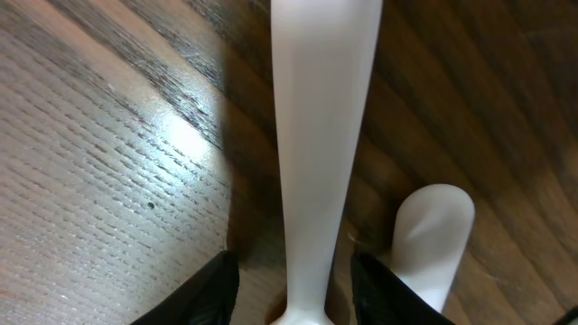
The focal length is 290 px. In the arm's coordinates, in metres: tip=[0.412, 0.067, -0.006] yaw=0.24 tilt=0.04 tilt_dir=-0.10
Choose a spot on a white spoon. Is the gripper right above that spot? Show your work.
White spoon: pixel (323, 30)
Going straight down, the gripper lands at: (287, 266)
Gap right in the picture ≈ 0.007 m
Gap up in the picture ≈ 0.070 m
Picture right, in the arm's axes = (cos(yaw), sin(yaw)) = (cos(0.24), sin(0.24)) = (0.971, 0.238)
Picture up, in the arm's axes = (-sin(yaw), cos(yaw)) = (-0.238, 0.971)
Move = gap right * picture right + gap up * picture up = 0.007 * (0.971, 0.238) + 0.070 * (-0.238, 0.971) = (-0.010, 0.070) m
New position = tip + move = (0.412, 0.067) + (-0.010, 0.070) = (0.402, 0.137) m
Length of the move = sqrt((-0.010)^2 + 0.070^2) = 0.071 m
Lined up (within 0.02 m)? 0.071 >= 0.02, so no
